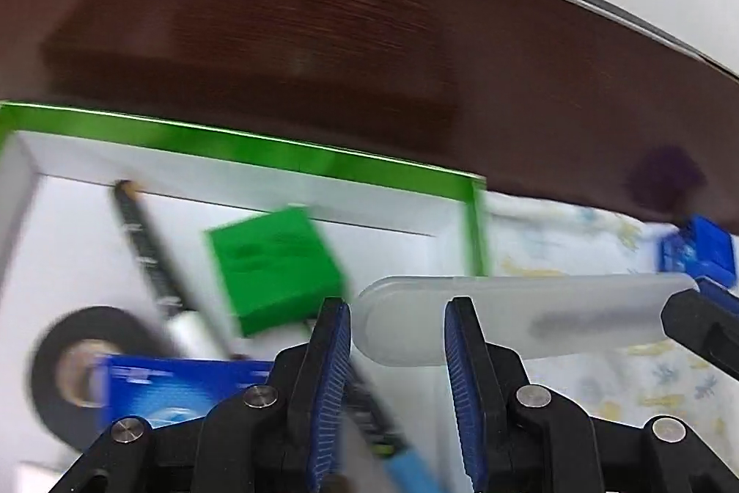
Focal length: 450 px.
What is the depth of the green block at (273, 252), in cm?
24.5
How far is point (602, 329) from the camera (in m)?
0.158
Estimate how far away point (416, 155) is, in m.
0.299
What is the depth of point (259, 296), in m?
0.215
